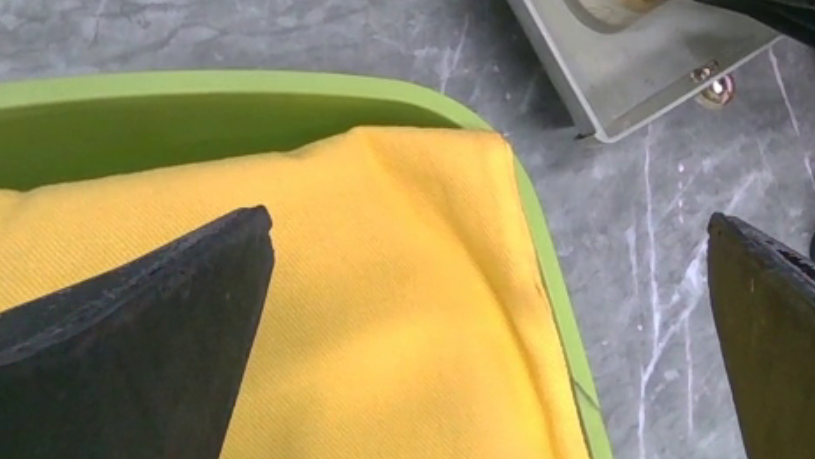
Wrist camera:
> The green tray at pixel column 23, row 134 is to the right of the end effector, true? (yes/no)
No
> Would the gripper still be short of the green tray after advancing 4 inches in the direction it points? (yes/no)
No
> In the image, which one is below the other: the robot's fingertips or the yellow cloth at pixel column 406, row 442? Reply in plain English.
In the image, the yellow cloth at pixel column 406, row 442 is below the robot's fingertips.
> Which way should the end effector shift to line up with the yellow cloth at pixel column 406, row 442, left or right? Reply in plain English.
To line up with the yellow cloth, the gripper must shift left.
